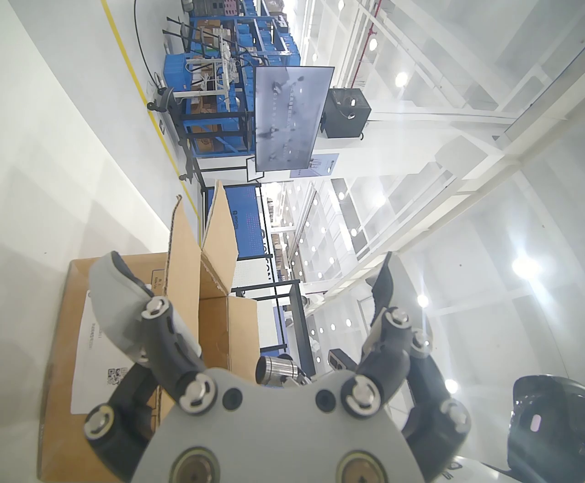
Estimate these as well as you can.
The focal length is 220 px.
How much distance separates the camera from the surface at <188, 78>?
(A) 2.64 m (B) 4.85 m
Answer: A
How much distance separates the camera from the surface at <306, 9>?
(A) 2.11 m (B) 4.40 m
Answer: B
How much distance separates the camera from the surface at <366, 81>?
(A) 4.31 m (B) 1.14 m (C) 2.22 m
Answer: A
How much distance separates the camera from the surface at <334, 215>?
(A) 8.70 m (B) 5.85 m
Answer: B
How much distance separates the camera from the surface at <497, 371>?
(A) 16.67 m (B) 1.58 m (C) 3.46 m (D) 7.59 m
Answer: C
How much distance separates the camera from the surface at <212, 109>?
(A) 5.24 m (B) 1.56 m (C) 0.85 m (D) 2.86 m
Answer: D
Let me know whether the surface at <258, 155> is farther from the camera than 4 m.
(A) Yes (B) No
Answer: B
